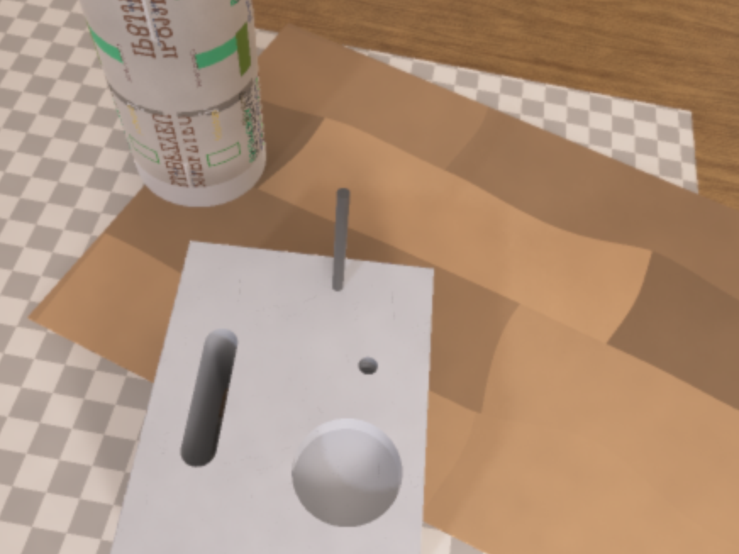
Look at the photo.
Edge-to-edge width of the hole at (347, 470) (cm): 4
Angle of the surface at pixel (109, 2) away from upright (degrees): 0
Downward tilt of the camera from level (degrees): 57
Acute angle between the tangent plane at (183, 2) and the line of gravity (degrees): 0
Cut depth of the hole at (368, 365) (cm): 1
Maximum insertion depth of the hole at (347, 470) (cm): 1
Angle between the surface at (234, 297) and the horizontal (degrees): 0
